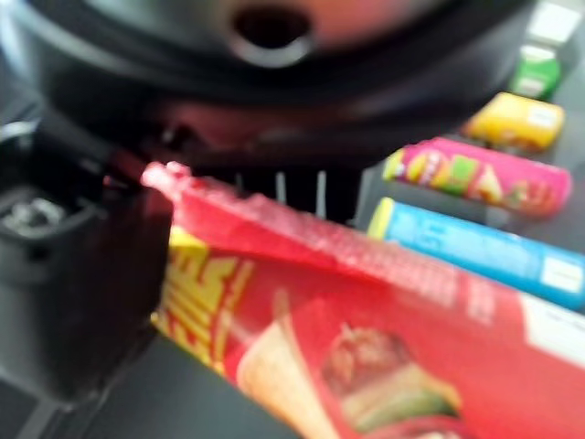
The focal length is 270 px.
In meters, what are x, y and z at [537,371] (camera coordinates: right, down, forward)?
(0.055, 0.032, 0.061)

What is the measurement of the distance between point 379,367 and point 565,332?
4.6 cm

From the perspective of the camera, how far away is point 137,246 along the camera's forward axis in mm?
68

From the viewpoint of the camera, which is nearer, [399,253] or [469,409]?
[469,409]

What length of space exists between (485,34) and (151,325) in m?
0.107

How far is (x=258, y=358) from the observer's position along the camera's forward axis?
0.077 metres

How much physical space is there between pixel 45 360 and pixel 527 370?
0.360 ft

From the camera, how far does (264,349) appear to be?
0.076 meters

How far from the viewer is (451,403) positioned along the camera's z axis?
63mm

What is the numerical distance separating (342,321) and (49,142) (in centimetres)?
7.7

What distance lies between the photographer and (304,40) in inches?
1.80

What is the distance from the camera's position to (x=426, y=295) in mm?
71

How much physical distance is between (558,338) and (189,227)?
0.331ft

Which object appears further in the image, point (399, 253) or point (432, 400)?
point (399, 253)

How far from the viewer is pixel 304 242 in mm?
81

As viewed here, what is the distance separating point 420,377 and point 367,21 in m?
0.073

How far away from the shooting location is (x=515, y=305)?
2.83 inches

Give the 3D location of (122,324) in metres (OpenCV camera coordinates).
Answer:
(-0.046, 0.026, 0.075)

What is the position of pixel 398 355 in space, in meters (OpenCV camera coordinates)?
(0.026, 0.031, 0.067)

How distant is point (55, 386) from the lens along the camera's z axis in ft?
0.219
